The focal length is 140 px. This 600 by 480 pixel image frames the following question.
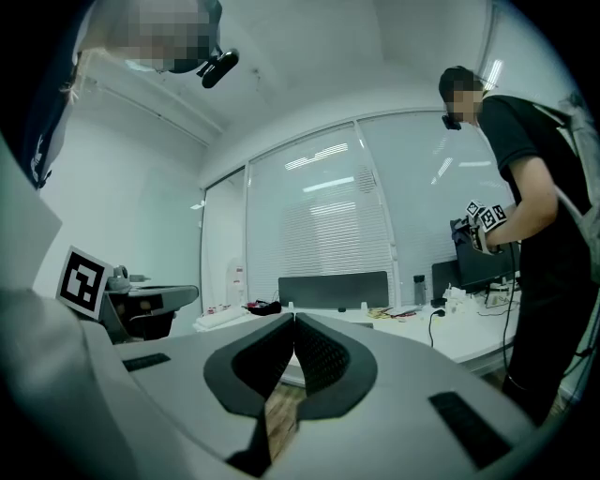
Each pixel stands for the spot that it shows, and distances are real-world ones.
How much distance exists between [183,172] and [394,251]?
2.740 meters

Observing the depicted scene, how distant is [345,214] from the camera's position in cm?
100.7

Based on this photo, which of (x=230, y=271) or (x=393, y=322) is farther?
(x=230, y=271)

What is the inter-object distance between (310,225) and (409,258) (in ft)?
2.417

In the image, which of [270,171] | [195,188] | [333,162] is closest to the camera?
[333,162]

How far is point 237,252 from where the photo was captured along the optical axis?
1420 millimetres

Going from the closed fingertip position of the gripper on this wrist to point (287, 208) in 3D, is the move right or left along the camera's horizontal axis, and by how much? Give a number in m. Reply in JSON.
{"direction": "left", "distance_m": 0.090}

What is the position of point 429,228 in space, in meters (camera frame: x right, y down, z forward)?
(0.868, -0.099, 0.740)

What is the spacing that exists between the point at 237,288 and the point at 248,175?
48.72 inches

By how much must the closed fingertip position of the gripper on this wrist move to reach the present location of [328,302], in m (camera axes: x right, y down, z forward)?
(0.216, 0.357, 0.828)

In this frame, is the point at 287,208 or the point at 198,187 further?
the point at 198,187

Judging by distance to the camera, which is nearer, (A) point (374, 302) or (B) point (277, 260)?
(A) point (374, 302)

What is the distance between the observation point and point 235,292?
1362 millimetres

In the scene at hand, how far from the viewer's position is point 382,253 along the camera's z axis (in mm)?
862

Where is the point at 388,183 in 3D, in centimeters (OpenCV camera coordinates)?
(65.5, -43.6, 88.9)

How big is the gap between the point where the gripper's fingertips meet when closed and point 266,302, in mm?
1144

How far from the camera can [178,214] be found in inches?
60.13

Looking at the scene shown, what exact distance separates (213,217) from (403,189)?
2078mm

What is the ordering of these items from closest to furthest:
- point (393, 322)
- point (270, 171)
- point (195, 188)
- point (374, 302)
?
point (393, 322) → point (374, 302) → point (270, 171) → point (195, 188)

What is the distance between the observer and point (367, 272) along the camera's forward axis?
85.8 centimetres

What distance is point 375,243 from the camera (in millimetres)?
892

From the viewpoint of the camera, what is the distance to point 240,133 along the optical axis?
1690 millimetres

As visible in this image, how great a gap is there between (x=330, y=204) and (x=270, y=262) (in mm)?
684

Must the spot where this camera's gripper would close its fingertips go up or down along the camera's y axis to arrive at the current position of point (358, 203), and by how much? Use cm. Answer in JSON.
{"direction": "up", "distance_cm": 34.1}

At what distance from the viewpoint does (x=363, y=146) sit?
3.311 ft

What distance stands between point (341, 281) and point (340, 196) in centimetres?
63.3

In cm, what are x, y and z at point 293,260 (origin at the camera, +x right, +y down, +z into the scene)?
(-3.6, 13.4, 111.7)
